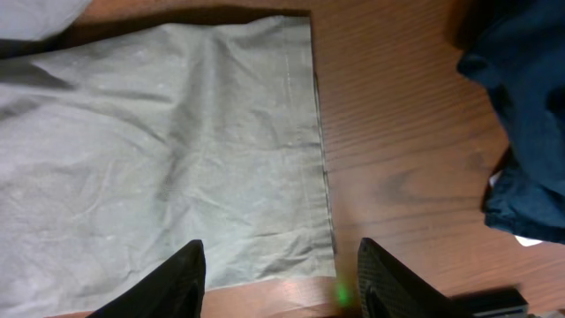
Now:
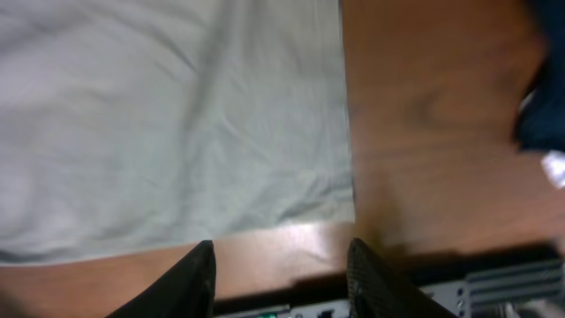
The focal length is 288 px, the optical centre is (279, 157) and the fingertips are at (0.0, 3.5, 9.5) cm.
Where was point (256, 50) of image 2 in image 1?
[229, 126]
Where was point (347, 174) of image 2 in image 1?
[328, 234]
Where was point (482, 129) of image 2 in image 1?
[452, 204]
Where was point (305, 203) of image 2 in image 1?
[286, 260]
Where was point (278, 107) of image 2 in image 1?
[254, 175]
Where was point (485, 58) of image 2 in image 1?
[454, 146]
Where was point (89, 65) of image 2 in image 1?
[54, 144]
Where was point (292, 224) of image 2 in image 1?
[274, 280]
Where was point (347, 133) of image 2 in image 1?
[326, 197]
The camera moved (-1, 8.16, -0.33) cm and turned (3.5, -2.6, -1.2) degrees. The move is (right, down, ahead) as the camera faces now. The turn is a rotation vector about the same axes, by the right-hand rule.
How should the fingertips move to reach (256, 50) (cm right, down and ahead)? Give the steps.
Match in image 1: (229, 126)
Lens distortion: small
Corrected for the turn = (229, 126) rotated by (-3.5, 2.6, 1.2) degrees = (243, 143)
Shift in y = 143 - 50 = 93 px
Pixels from centre = 143 - 157 = -14 px
Depth = (focal length × move down - pixels from centre × move ahead) / shift = (288 × 8.16 - (-14) × (-0.33)) / 93 = (2350.08 - 4.62) / 93 = 2345.46 / 93 = 25.2 cm
Right of the camera = (x - centre x) × depth / focal length = (256 - 279) × 25.2 / 288 = -2.0 cm
Down from the camera = (y - centre y) × depth / focal length = (50 - 157) × 25.2 / 288 = -9.4 cm
From the fingertips = (right, down, depth) - fingertips = (-2.0, -9.4, 25.2) - (0.0, 3.5, 9.5) = (-2.0, -12.9, 15.7) cm
Between the fingers? no
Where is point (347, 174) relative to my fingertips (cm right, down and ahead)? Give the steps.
Match in image 1: (328, 234)
Lens distortion: small
Corrected for the turn = (328, 234) rotated by (-3.5, 2.6, 1.2) degrees = (341, 255)
Shift in y = 255 - 174 = 81 px
Pixels from centre = 255 - 157 = 98 px
Depth = (focal length × move down - pixels from centre × move ahead) / shift = (288 × 8.16 - 98 × (-0.33)) / 81 = (2350.08 - (-32.34)) / 81 = 2382.42 / 81 = 29.4 cm
Right of the camera = (x - centre x) × depth / focal length = (347 - 279) × 29.4 / 288 = 6.9 cm
Down from the camera = (y - centre y) × depth / focal length = (174 - 157) × 29.4 / 288 = 1.7 cm
From the fingertips = (right, down, depth) - fingertips = (6.9, 1.7, 29.4) - (0.0, 3.5, 9.5) = (6.9, -1.8, 19.9) cm
Between the fingers? no
